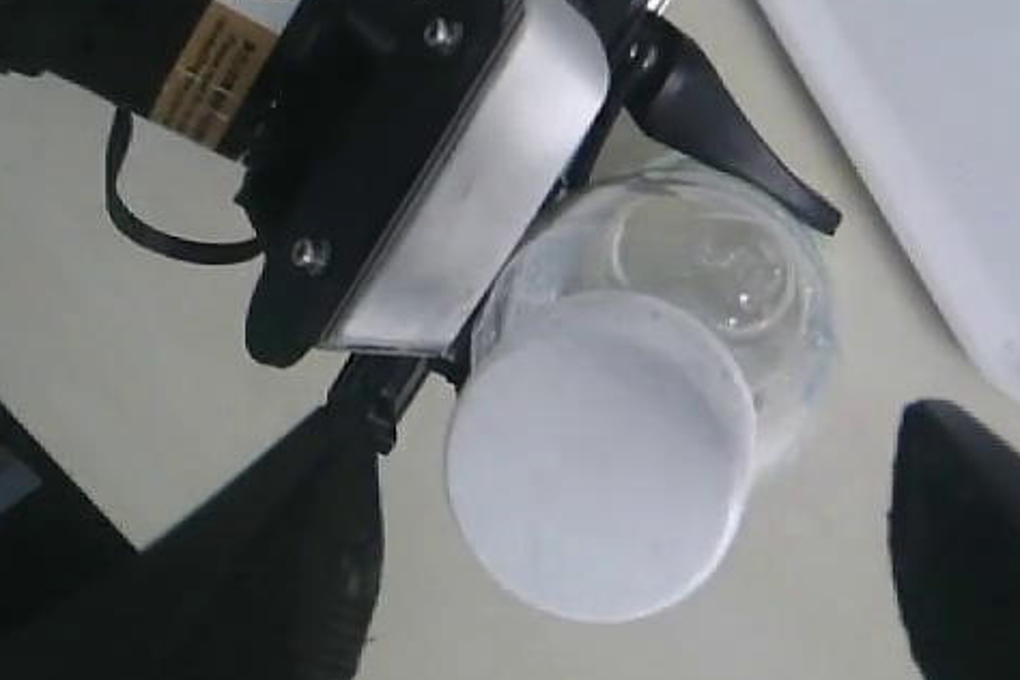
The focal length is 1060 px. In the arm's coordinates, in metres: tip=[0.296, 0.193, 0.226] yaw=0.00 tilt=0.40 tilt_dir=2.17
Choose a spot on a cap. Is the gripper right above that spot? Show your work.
Cap: pixel (597, 455)
Going straight down, the gripper lands at: (661, 455)
Offset right in the picture ≈ -0.008 m
Offset up in the picture ≈ -0.001 m
Picture right, in the arm's axes = (cos(yaw), sin(yaw)) = (cos(0.00), sin(0.00)) = (1.000, 0.000)
Picture up, in the arm's axes = (-sin(yaw), cos(yaw)) = (0.000, 1.000)
Move = offset right × picture right + offset up × picture up = -0.008 × (1.000, 0.000) + (-0.001) × (0.000, 1.000) = (-0.008, -0.001) m
Target = tip + move = (0.296, 0.193) + (-0.008, -0.001) = (0.288, 0.192) m
Length of the move = √((-0.008)² + (-0.001)²) = 0.008 m
Lined up (within 0.02 m)? 0.008 < 0.02, so yes
